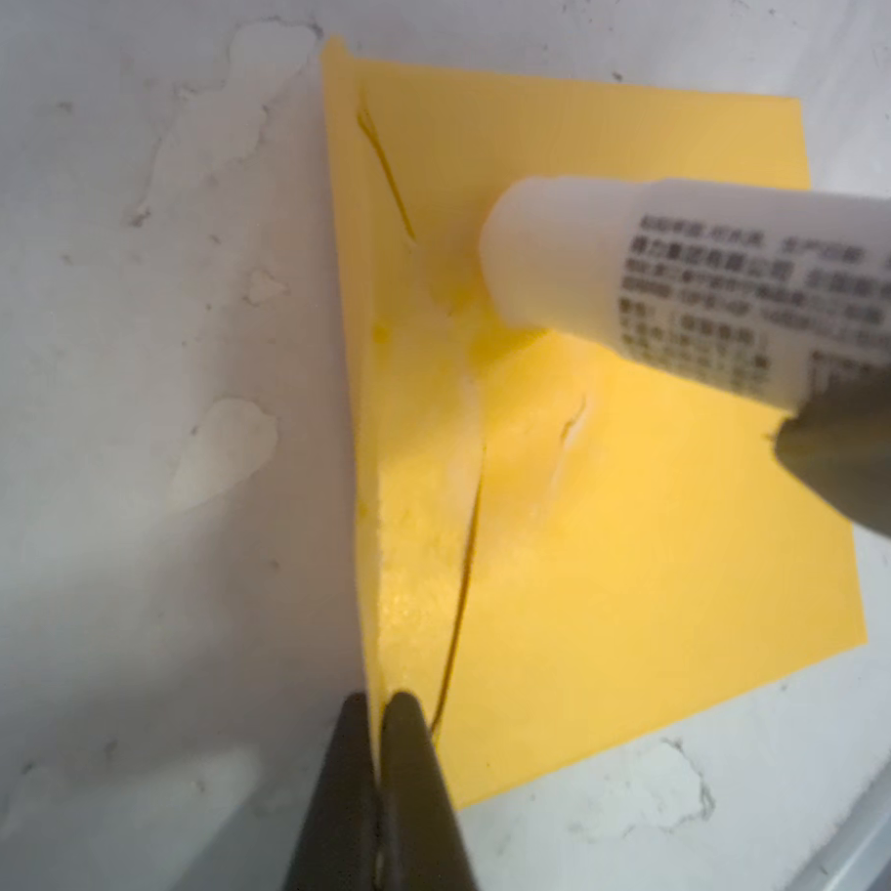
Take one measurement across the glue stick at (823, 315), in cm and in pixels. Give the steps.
Physical size ≈ 2.2 cm
Edge pixels: (817, 392), (834, 194)
Size in pixels = √((834 − 817)² + (392 − 194)²) = 199 px
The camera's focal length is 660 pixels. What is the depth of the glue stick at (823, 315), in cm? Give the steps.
Depth = focal length × physical size / size in pixels = 660 × 2.2 / 199 = 7.3 cm
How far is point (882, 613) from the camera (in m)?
0.14
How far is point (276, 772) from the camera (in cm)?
9.4
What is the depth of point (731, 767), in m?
0.12
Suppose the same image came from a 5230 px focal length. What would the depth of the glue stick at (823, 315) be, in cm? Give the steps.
Depth = focal length × physical size / size in pixels = 5230 × 2.2 / 199 = 57.8 cm
